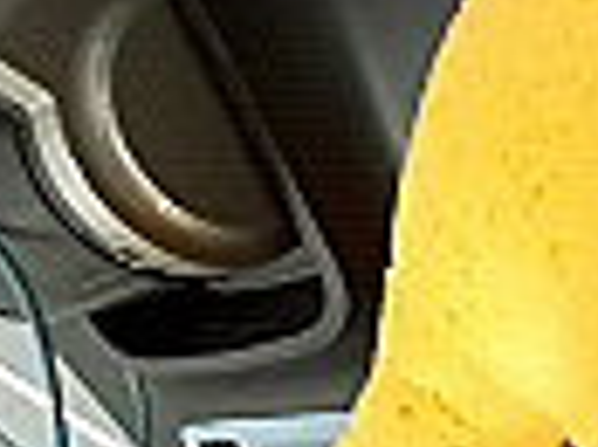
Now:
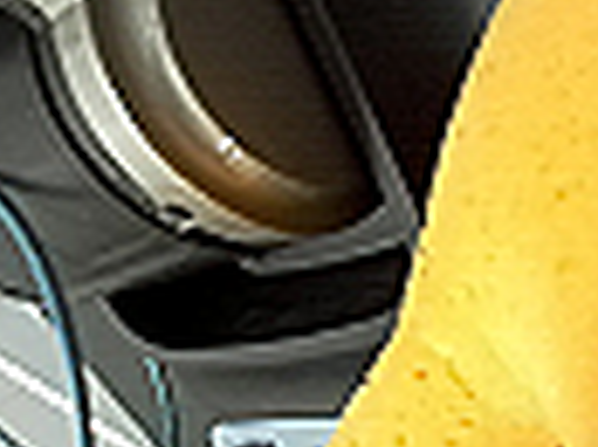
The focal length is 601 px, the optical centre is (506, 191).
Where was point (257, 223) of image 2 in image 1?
[193, 261]
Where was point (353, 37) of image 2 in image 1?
[271, 113]
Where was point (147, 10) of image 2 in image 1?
[102, 105]
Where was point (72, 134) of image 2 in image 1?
[46, 195]
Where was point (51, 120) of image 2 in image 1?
[32, 187]
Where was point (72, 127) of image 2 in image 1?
[46, 191]
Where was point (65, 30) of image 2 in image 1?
[42, 125]
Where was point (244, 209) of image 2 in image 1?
[182, 251]
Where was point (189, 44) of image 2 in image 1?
[135, 129]
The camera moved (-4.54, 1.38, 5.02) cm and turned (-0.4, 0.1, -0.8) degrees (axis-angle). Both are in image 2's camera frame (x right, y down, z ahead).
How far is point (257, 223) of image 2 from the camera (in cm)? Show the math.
Match in image 1: (193, 261)
Lens distortion: small
Without the rotation = (193, 261) rotated by (0.4, -0.1, 0.8) degrees = (191, 252)
Parallax in x = 191 - 257 = -66 px
Pixels from centre = 191 - 506 = -315 px
Depth = (focal length × move right - pixels from centre × move ahead) / parallax = (601 × (-4.54) - (-315) × 5.02) / (-66) = (-2728.54 - (-1581.3)) / (-66) = -1147.24 / (-66) = 17.4 cm
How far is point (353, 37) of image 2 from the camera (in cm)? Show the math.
Match in image 1: (271, 113)
Lens distortion: small
Without the rotation = (271, 113) rotated by (0.4, -0.1, 0.8) degrees = (271, 105)
Parallax in x = 271 - 353 = -82 px
Pixels from centre = 271 - 506 = -235 px
Depth = (focal length × move right - pixels from centre × move ahead) / parallax = (601 × (-4.54) - (-235) × 5.02) / (-82) = (-2728.54 - (-1179.7)) / (-82) = -1548.84 / (-82) = 18.9 cm
